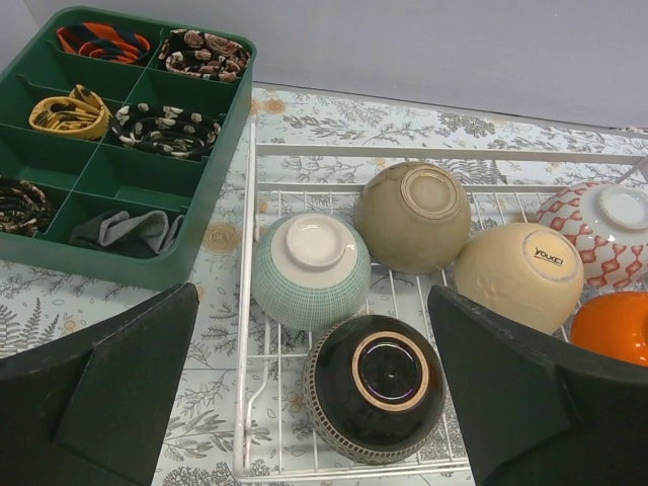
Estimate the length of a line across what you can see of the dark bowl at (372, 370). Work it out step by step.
True span ~ 10.3 cm
Opposite edges: (373, 316), (373, 464)
Span in the image = 464 - 316 = 148 px
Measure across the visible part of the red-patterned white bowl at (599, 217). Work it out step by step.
True span ~ 10.3 cm
Opposite edges: (591, 181), (591, 286)
Span in the image = 286 - 181 = 105 px
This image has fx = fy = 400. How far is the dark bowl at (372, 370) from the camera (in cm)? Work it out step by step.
Distance = focal length * true span / span in the image = 400 * 10.3 / 148 = 27.8 cm
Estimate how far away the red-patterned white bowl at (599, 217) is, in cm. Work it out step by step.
Distance = focal length * true span / span in the image = 400 * 10.3 / 105 = 39.2 cm
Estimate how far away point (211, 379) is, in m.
0.354
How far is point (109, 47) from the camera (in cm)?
48.0
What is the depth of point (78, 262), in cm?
34.2
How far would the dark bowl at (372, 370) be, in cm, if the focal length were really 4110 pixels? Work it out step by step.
Distance = focal length * true span / span in the image = 4110 * 10.3 / 148 = 286.0 cm
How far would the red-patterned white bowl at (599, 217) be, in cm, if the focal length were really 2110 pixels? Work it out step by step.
Distance = focal length * true span / span in the image = 2110 * 10.3 / 105 = 207.0 cm
